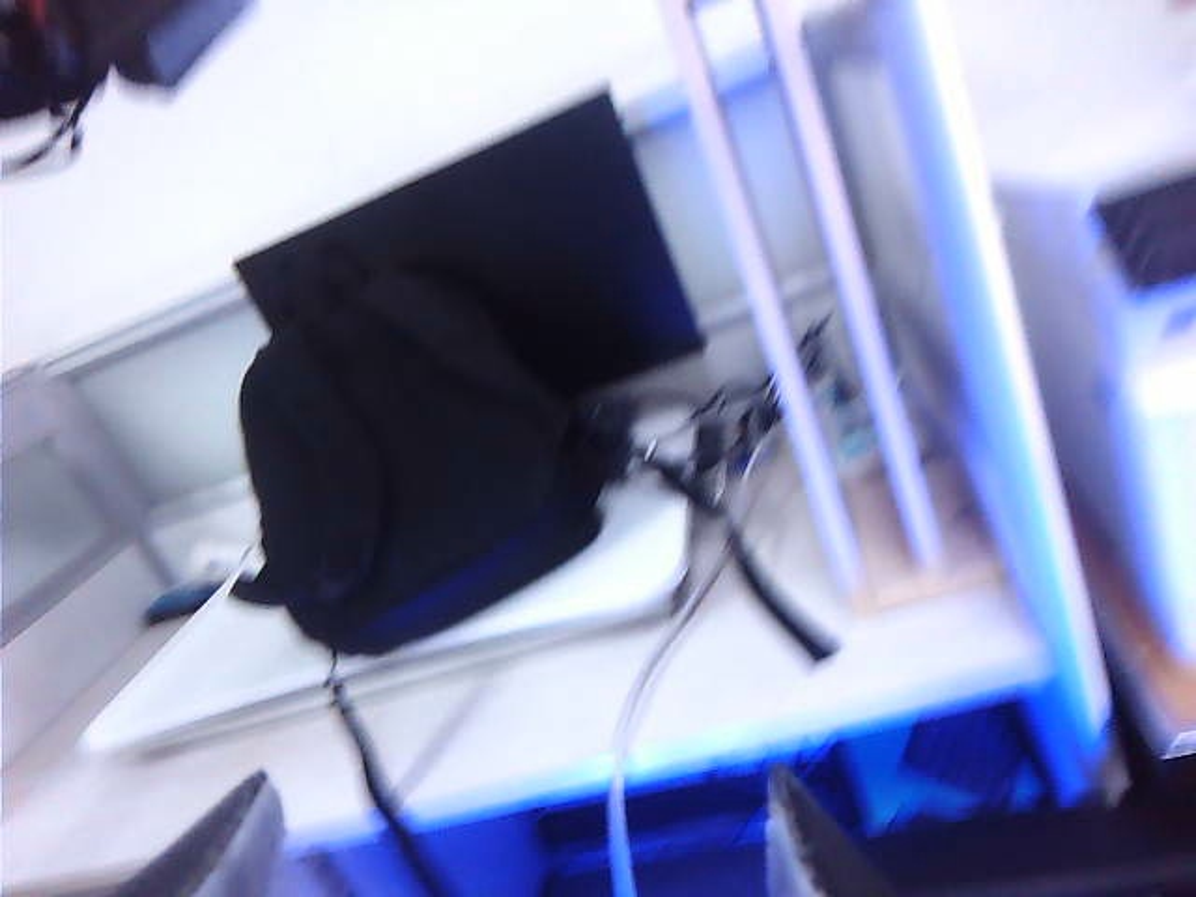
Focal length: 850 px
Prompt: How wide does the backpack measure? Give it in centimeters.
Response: 32.1 centimeters

